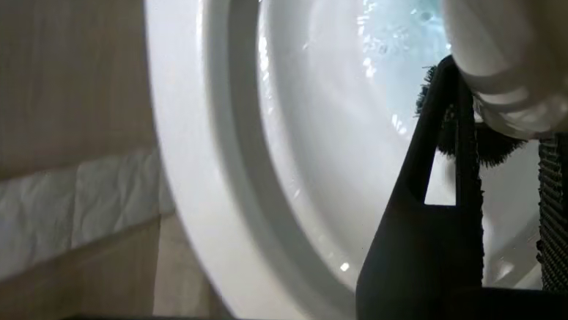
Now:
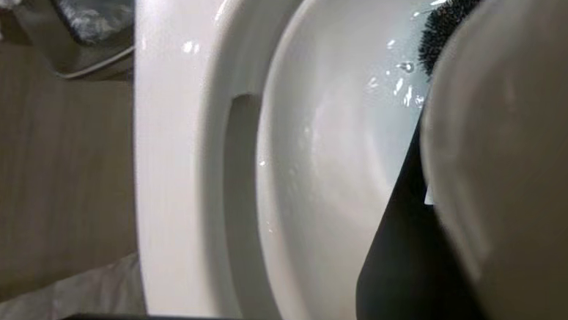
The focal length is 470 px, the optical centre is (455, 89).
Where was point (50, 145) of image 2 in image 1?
[63, 43]
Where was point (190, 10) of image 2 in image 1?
out of view
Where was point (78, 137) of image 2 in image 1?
[88, 38]
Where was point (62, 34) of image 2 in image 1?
out of view
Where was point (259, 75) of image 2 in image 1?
out of view
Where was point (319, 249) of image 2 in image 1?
[314, 130]
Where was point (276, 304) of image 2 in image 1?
[276, 172]
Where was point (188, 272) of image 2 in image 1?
[199, 132]
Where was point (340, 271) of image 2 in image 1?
[334, 152]
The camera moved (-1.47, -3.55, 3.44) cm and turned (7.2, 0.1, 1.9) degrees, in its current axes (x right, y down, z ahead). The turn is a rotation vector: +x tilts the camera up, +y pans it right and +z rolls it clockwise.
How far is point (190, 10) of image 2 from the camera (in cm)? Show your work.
Same point in image 1: out of view, so can't triangulate
Depth by eye ≈ 28.7 cm
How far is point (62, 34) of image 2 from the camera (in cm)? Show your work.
Same point in image 1: out of view, so can't triangulate
Depth by eye ≈ 44.6 cm
